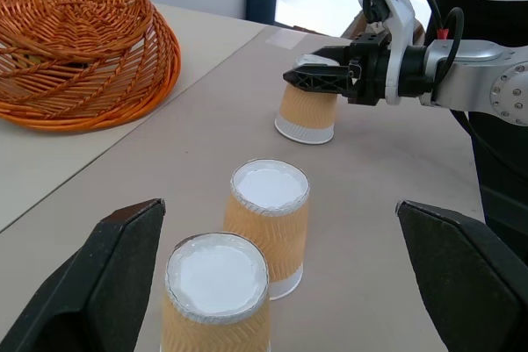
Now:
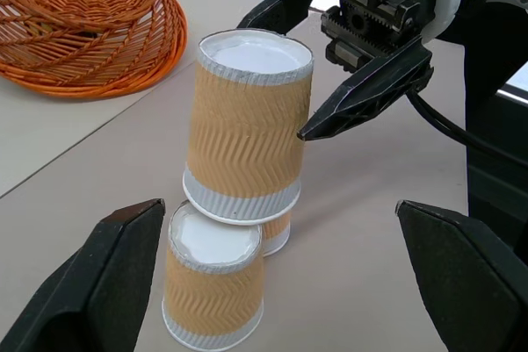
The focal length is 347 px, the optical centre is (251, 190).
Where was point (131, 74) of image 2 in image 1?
[123, 103]
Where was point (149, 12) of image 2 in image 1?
[141, 40]
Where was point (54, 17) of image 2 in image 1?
[40, 48]
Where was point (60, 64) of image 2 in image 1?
[48, 96]
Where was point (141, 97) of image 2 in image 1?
[134, 128]
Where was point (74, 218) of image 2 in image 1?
hidden
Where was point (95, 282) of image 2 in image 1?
on the gripper
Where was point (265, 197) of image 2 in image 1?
moved
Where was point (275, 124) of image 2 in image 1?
moved
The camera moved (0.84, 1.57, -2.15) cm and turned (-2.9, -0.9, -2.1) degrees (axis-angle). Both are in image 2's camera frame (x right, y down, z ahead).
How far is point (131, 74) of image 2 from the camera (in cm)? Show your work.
Same point in image 1: (123, 103)
Lens distortion: small
With the camera's turn undone = (123, 103) rotated by (2.9, 0.9, 2.1) degrees = (131, 80)
Parallax in y = 80 - 74 = 6 px, too small to triangulate
Depth: about 41.2 cm
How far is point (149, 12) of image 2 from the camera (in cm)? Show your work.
Same point in image 1: (141, 40)
Lens distortion: small
With the camera's turn undone = (141, 40) rotated by (2.9, 0.9, 2.1) degrees = (150, 16)
Parallax in y = 16 - 12 = 4 px, too small to triangulate
Depth: about 42.2 cm
